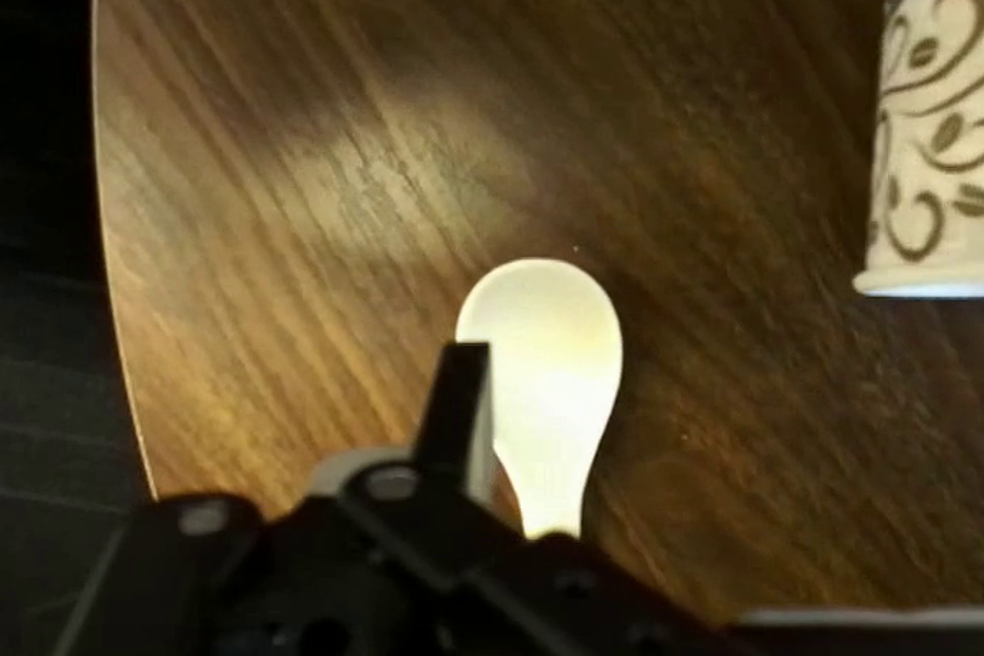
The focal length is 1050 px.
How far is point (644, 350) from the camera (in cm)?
24.7
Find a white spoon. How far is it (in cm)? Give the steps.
Pixel: (538, 312)
Endpoints: (515, 262), (587, 478)
Apparent span = sqrt((587 - 515)^2 + (478 - 262)^2) = 228 px
True span ≈ 5.2 cm
Depth = focal length * true span / apparent span = 1050 * 5.2 / 228 = 23.9 cm
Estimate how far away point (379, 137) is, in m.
0.243
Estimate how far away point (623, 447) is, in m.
0.248
